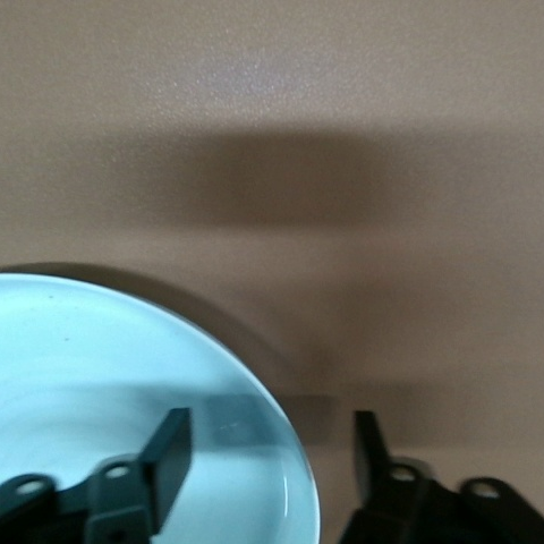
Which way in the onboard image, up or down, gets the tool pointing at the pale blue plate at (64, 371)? up
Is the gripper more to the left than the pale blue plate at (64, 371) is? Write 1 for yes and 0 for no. 0
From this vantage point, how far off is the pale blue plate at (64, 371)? 155 millimetres
